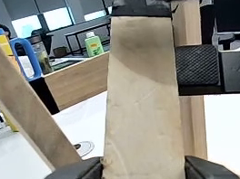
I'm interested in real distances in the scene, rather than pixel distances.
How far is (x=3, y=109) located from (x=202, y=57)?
119 millimetres

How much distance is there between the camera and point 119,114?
0.341 feet

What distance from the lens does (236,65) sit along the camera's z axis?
0.160 metres

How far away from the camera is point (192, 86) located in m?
0.155

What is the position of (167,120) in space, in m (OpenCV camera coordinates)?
(0.018, 0.012, 0.101)

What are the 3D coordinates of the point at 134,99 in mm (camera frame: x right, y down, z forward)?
(6, 4, 108)

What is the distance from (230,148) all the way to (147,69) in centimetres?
21.9

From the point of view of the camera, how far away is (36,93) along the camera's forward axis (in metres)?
0.169

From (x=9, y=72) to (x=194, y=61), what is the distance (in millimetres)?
104

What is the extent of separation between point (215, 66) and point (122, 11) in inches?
2.51

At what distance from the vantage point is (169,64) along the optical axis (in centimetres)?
11.6

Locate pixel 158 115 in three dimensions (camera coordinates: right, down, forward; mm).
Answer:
(15, 10, 103)

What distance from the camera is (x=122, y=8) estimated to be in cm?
13.5

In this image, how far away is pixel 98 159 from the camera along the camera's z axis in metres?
0.093

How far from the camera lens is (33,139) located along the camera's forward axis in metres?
0.165

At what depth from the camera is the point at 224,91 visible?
15.2 centimetres
